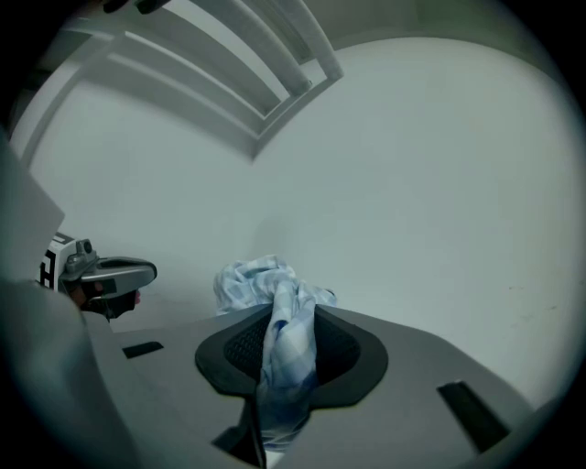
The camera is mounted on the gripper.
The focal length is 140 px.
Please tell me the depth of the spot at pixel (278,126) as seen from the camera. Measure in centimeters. 61.2
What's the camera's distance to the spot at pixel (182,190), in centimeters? 42.9
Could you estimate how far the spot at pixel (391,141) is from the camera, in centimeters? 31.6
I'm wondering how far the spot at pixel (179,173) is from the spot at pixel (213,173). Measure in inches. 5.9
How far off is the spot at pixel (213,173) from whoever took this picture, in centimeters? 52.9
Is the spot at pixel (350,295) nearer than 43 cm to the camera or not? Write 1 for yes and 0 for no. 1
